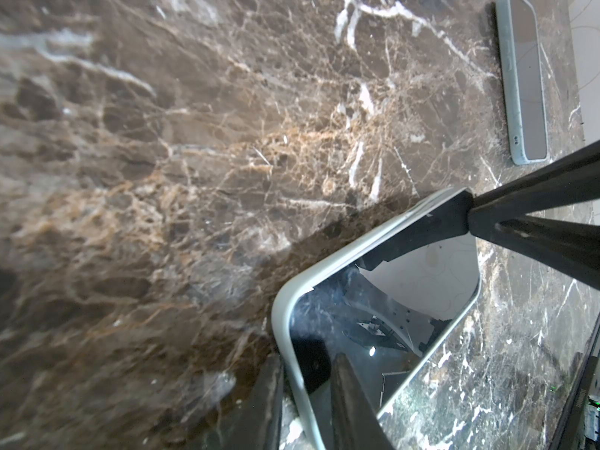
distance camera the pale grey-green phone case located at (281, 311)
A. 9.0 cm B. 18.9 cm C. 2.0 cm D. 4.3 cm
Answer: A
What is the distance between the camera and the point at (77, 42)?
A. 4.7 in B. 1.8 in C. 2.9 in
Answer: C
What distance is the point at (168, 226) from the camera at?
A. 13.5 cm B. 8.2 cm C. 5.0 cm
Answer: B
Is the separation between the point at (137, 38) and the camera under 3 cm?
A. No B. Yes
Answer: A
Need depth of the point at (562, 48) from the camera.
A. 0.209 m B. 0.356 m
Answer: B
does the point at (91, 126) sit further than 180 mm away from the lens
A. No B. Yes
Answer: A
